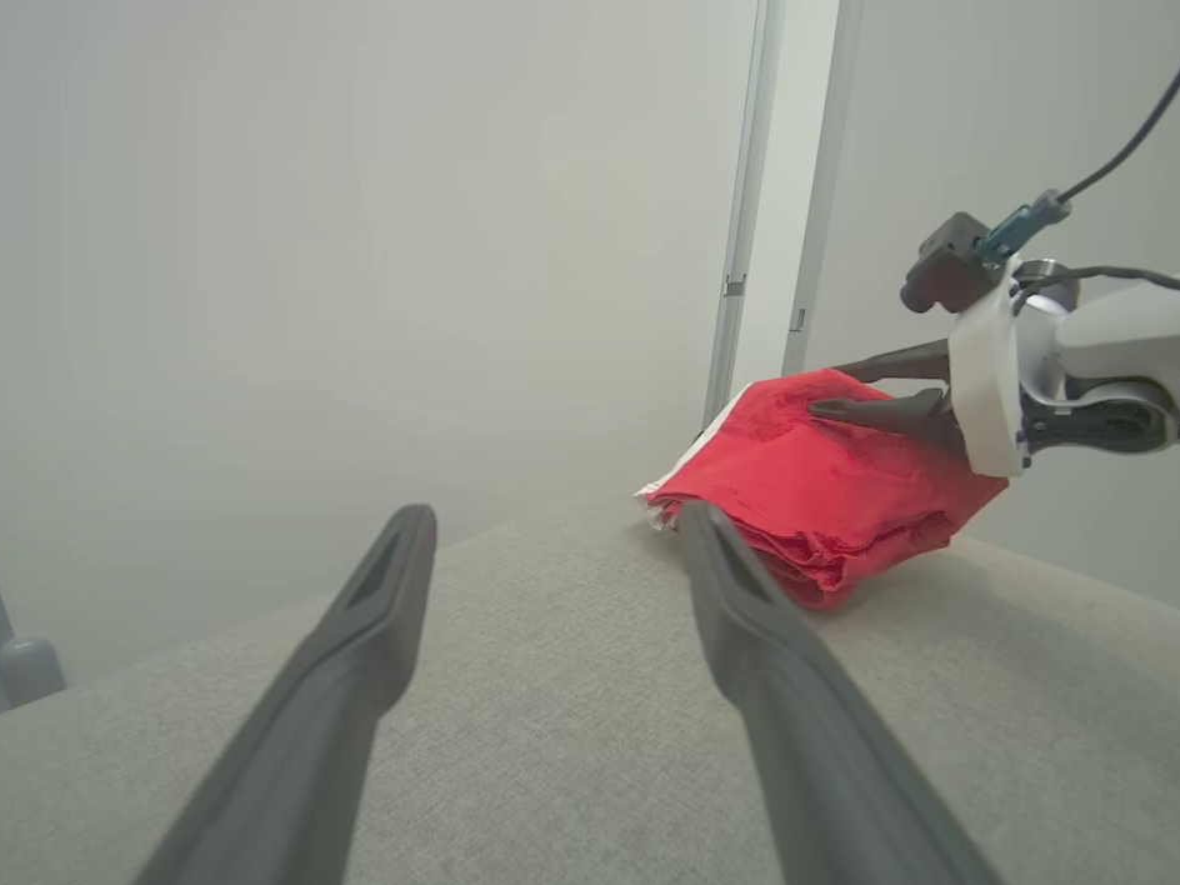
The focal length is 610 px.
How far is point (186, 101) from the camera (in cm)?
45.9
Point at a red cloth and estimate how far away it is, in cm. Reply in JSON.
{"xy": [848, 498], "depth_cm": 34.2}
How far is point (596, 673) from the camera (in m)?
0.279
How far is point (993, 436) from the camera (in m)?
0.282
